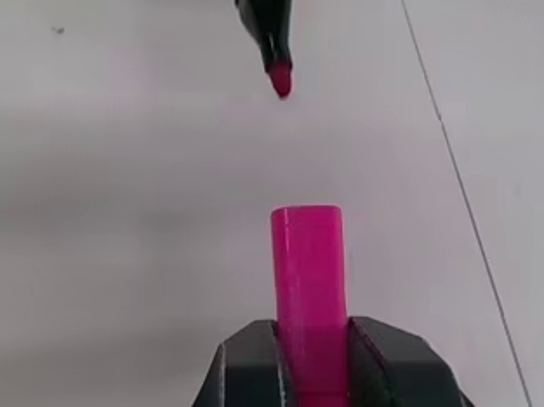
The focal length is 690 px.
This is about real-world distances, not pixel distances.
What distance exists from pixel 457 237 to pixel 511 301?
0.132 feet

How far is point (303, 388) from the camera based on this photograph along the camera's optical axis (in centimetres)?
9.5

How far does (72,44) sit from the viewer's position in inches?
8.67

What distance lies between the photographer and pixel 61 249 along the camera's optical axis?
7.42 inches

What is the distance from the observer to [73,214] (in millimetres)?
195

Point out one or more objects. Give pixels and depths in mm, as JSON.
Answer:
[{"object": "cap", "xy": [308, 289], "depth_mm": 98}]

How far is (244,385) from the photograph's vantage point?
0.074 metres

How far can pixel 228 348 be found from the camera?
0.086 m

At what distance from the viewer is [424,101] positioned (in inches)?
13.15

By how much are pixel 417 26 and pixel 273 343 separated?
29.0cm

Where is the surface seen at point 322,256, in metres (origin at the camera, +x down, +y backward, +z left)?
(0.008, -0.099, -0.007)

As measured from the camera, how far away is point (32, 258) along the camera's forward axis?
18.2 centimetres

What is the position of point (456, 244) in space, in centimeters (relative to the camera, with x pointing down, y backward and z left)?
(1.9, -31.1, -8.1)
